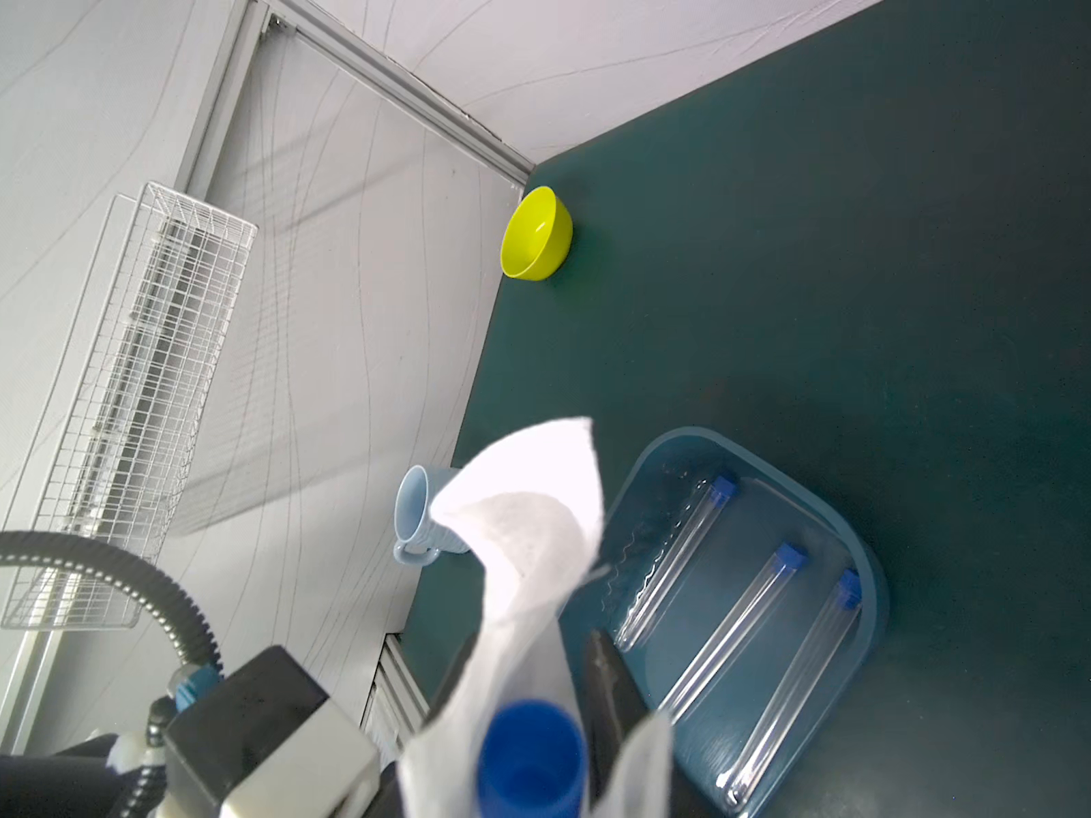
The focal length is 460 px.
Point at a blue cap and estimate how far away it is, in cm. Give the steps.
Pixel: (525, 765)
Edges: (479, 758), (586, 758)
Apparent span = 586 - 479 = 107 px
True span ≈ 1.5 cm
Depth = focal length * true span / apparent span = 460 * 1.5 / 107 = 6.4 cm
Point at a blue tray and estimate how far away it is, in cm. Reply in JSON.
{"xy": [775, 512], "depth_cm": 31.3}
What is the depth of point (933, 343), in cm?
27.3
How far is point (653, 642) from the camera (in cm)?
35.8
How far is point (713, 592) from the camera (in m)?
0.332
